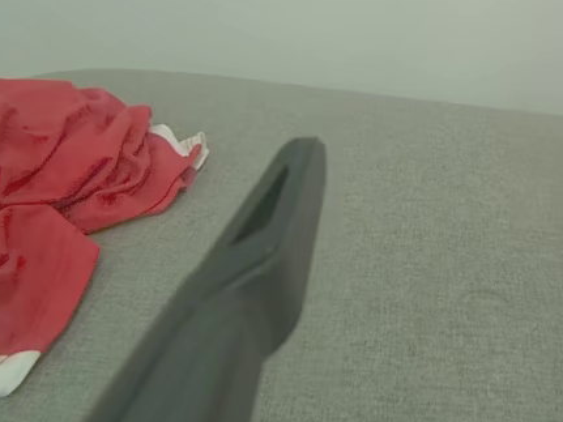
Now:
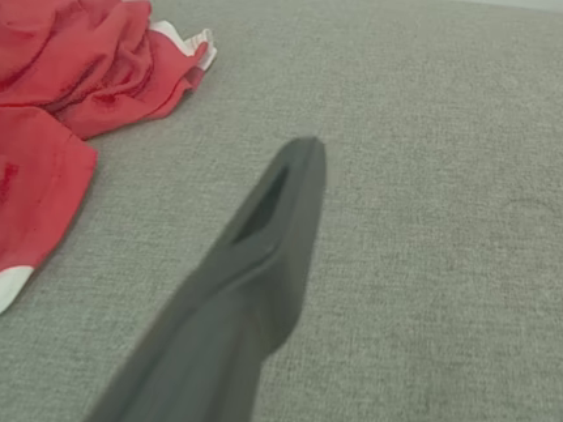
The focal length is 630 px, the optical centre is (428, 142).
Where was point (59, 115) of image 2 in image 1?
[65, 212]
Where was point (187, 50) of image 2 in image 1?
[182, 151]
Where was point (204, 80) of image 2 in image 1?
[196, 179]
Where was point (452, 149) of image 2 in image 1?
[418, 244]
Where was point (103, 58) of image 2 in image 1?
[108, 160]
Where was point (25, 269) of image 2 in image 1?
[33, 354]
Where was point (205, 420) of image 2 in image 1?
on the gripper
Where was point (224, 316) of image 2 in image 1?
on the gripper
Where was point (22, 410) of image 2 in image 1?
out of view
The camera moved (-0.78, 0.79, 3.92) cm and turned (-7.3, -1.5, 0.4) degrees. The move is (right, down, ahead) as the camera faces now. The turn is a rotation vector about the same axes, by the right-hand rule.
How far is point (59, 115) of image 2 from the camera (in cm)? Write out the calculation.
In image 1: (65, 212)
Lens distortion: too large to triangulate
Depth ≈ 27.9 cm
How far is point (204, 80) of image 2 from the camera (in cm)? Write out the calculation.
In image 1: (196, 179)
Lens distortion: small
Corrected for the turn = (196, 179) rotated by (7.3, 1.5, -0.4) degrees = (214, 100)
Parallax in y = 100 − 80 = 20 px
Pixels from centre = 100 − 142 = -42 px
Depth = (focal length × move down − pixels from centre × move ahead) / parallax = (630 × 0.79 − (-42) × 3.92) / 20 = (497.7 − (-164.64)) / 20 = 662.34 / 20 = 33.1 cm
